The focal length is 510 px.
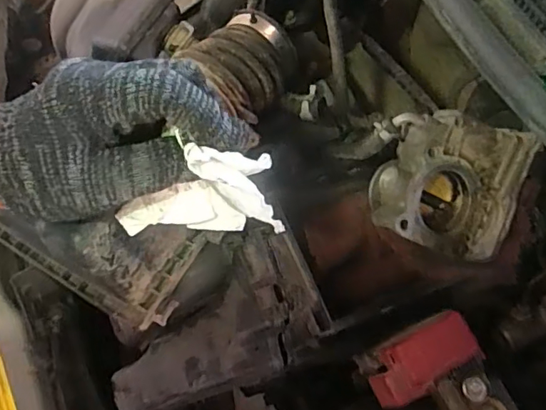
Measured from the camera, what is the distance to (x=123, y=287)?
36.0cm

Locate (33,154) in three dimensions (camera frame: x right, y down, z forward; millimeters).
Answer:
(-122, -26, 263)

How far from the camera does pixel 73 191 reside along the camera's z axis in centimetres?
26.7

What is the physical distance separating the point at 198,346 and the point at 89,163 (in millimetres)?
182

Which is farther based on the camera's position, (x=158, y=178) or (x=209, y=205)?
(x=209, y=205)

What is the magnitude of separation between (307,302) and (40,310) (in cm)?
25.2

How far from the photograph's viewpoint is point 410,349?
0.335 m

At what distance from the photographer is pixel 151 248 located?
363 mm

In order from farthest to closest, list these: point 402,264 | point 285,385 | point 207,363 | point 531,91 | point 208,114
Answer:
1. point 285,385
2. point 402,264
3. point 207,363
4. point 531,91
5. point 208,114

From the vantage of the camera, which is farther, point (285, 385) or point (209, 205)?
point (285, 385)

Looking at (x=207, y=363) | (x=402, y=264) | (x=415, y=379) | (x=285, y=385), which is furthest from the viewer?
(x=285, y=385)

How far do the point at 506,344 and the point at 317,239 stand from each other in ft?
0.720

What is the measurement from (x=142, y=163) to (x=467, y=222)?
28.4cm

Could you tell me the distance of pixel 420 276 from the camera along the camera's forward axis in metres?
0.453

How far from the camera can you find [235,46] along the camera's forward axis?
1.309 ft

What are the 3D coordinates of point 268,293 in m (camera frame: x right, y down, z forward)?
(-0.003, 0.065, 0.378)

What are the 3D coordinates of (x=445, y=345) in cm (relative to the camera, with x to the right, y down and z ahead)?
(11.2, 9.1, 33.1)

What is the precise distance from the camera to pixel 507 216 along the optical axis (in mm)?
426

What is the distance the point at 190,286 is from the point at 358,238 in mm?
157

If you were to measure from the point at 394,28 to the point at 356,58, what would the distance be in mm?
163

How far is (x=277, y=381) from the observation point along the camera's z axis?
0.718 meters

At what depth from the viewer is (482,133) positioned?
16.56 inches
